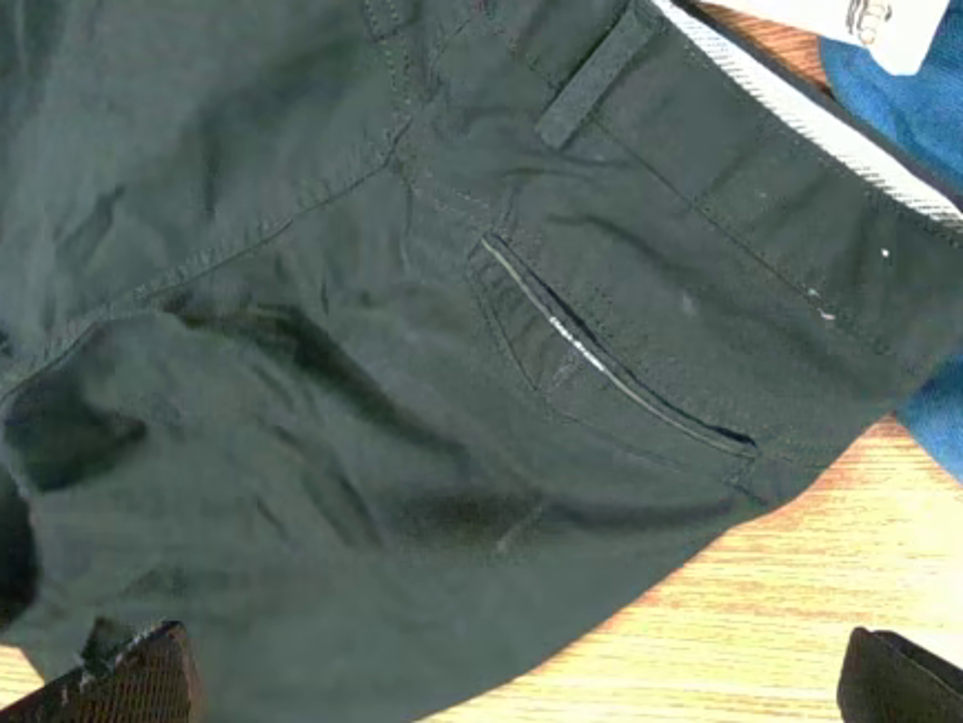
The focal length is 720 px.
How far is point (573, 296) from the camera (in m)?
0.25
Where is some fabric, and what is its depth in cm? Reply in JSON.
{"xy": [360, 367], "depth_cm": 29.9}
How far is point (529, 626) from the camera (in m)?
0.29
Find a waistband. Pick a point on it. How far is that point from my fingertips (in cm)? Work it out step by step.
Where the fingertips would meet: at (533, 661), depth ~ 9.5 cm
Waistband: at (726, 123), depth ~ 22.2 cm
Ahead = object depth - fingertip depth = 22.2 - 9.5 = 12.7 cm
Right of the fingertips ~ 6.0 cm
Down from the fingertips ~ -11.9 cm
Distance = sqrt(ahead**2 + right**2 + down**2) = sqrt(12.7**2 + 6.0**2 + (-11.9)**2) = 18.4 cm
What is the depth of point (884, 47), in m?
0.16
